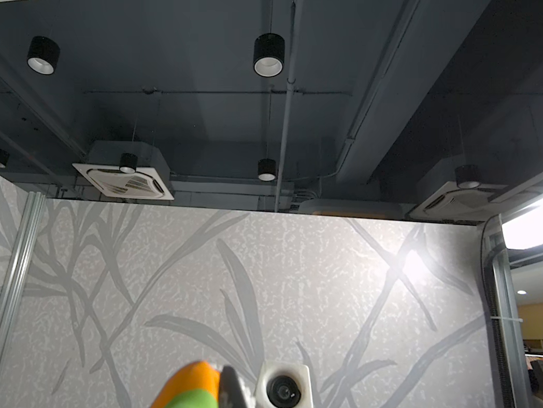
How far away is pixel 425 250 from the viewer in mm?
817

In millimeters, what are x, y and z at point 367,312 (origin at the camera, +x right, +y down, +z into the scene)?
(185, 204, 773)

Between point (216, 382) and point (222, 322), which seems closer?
point (216, 382)

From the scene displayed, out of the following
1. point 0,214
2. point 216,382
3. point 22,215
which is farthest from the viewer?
point 22,215

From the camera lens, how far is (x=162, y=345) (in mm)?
729

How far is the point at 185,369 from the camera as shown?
0.301 feet

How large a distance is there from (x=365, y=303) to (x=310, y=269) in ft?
0.41

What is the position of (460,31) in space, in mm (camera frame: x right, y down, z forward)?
(1107, -981, 2334)

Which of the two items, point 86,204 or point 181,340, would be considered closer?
point 181,340

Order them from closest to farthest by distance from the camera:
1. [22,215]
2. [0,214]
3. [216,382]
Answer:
[216,382] → [0,214] → [22,215]

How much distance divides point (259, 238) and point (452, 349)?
0.41 meters

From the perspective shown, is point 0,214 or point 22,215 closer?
point 0,214

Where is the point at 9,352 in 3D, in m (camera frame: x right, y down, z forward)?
(-0.591, 0.314, 0.698)

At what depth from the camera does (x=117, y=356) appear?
2.351 ft

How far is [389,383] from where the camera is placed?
2.414 ft

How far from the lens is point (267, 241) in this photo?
2.641ft

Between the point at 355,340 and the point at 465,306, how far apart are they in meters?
0.23

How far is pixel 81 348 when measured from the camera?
715 mm

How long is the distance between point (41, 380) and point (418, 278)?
2.721ft

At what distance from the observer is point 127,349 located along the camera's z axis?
722 millimetres

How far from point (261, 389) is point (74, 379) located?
662mm

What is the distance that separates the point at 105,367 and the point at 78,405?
3.39 inches

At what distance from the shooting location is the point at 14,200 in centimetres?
72.7
